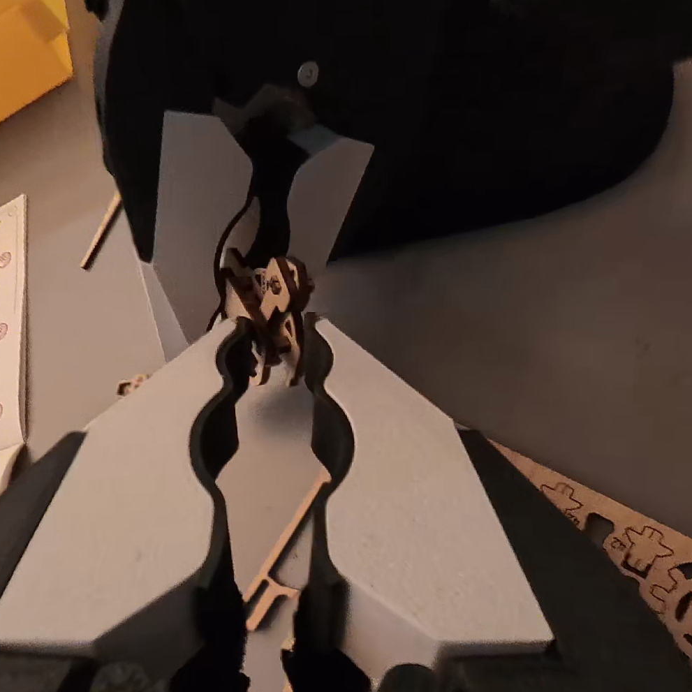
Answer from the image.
[request] Depth difference? the spot at pixel (656, 292) vs. the spot at pixel (171, 49). Measure in millimeters. Tell me briefly.
[reply] About 73 mm further away.
[request] Depth difference? the spot at pixel (98, 251) vs. the spot at pixel (273, 32). Measure in millimeters. Tell me briefly.
[reply] About 147 mm further away.
[request] depth from camera for the spot at pixel (198, 516)
Measure in millimeters. Answer in a sentence.
[reply] It's about 76 mm away.
[request] The spot at pixel (505, 674) is how far from the camera? Measure in millimeters. Tell me briefly.
[reply] Roughly 62 mm from the viewpoint.
